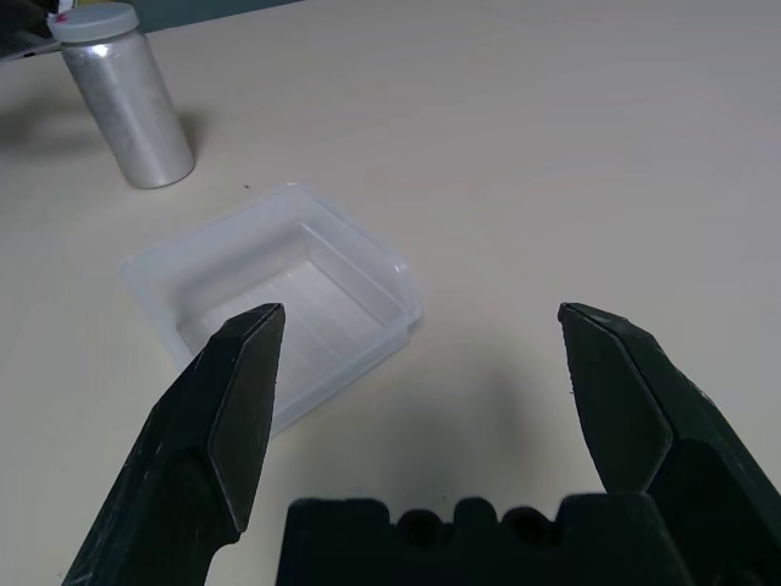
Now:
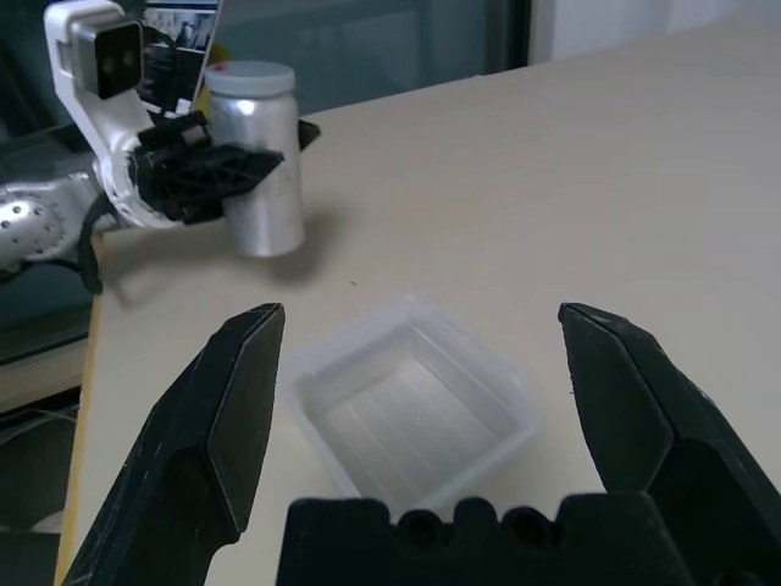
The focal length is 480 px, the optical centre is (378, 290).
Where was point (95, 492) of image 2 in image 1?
out of view
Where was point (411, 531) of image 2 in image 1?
on the gripper
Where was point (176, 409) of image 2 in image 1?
on the gripper
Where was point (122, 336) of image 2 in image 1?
out of view
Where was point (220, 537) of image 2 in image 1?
on the gripper
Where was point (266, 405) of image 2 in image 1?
on the gripper
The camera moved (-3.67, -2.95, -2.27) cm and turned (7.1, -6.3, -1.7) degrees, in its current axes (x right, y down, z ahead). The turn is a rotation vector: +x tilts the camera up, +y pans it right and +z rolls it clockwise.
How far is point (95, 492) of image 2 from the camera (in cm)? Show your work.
Same point in image 1: out of view, so can't triangulate
Estimated depth ≈ 26.2 cm
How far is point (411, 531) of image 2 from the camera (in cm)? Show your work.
Same point in image 1: it moves with the camera, so can't triangulate
Estimated depth ≈ 6.2 cm
